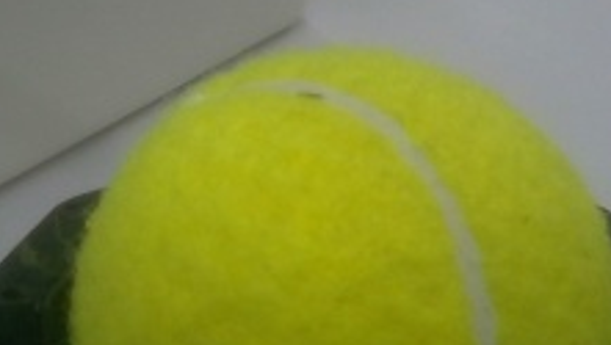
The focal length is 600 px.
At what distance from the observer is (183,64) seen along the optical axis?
0.867ft

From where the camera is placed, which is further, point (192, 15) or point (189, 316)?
point (192, 15)

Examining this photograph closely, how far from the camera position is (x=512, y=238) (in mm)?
48

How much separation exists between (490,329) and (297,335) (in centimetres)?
1.5

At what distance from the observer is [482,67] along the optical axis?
0.290 meters

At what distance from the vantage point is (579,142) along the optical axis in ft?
0.835

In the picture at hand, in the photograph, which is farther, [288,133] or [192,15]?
[192,15]

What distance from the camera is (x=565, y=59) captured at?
29.5cm

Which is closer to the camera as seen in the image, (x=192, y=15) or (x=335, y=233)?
(x=335, y=233)

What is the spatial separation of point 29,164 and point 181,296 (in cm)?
21.1

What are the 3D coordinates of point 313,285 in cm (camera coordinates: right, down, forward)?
(0.1, 0.8, 4.4)

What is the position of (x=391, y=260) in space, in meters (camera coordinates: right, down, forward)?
(0.006, 0.006, 0.044)

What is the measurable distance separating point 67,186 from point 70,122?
2.5cm

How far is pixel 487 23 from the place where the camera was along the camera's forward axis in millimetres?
317

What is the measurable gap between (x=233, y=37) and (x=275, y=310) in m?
0.247

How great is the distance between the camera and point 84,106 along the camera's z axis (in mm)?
235

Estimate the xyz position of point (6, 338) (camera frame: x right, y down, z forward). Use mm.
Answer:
(-30, 17, 59)

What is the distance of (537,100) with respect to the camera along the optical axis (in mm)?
273

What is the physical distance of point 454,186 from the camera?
4.7 centimetres

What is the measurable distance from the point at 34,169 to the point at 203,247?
0.218 m
